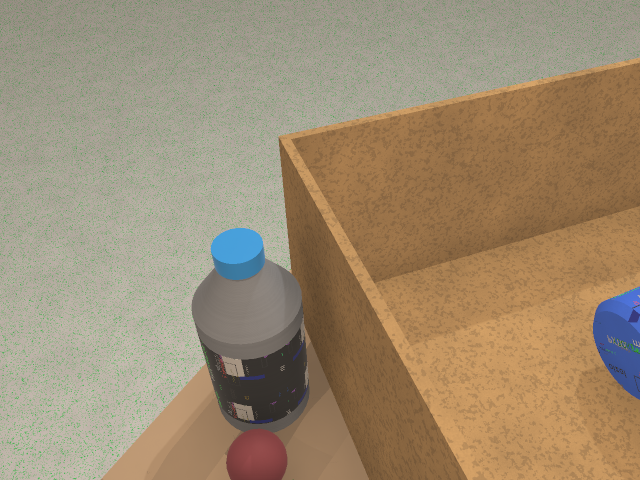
> Give the depth of the bottle at (252, 334) relative to the camera. Reply in plain English.
0.33 m from the camera.
> Say which is nearer to the lens: the point at (320, 323) or the point at (100, 15). Reply in plain English.
The point at (320, 323) is nearer the lens.
> which of the ball at (257, 456) and the point at (181, 171) does the camera see from farther away
Reply in plain English.
I'd go with the point at (181, 171).
> What depth would a depth sensor at the camera report for the point at (183, 170)? Reply in plain English.
1.87 m or so.
> What's the distance from my viewpoint to the point at (61, 349)? Reply in plain English.
The point at (61, 349) sits about 1.35 m away.
> I want to know how far the point at (235, 125) is from the camera. Reply in plain English.
Approximately 2.07 m.
> Calculate the distance from the point at (100, 15) to the ball at (257, 456). Reply in plain English.
Roughly 3.06 m in a straight line.
